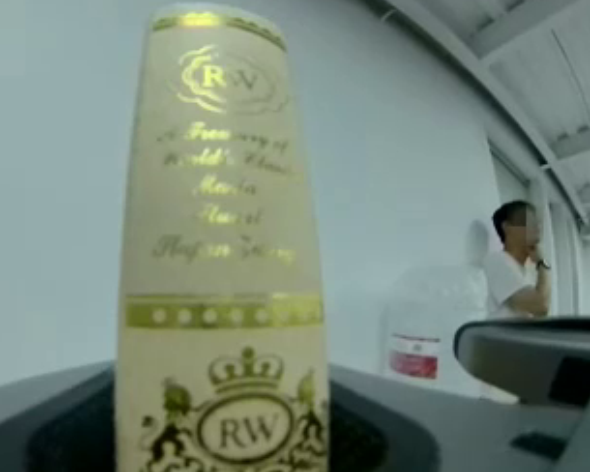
The range from the camera to the point at 366,99 is 107.0 centimetres.
The distance from the camera to the point at 314,62 is 96.0 centimetres.
The depth of the point at 37,55 is 45.7 centimetres.
The range from the camera to the point at 385,43 is 128.1 centimetres.
The segment joining the point at 385,43 and the point at 62,142 has a length of 144.3 centimetres.
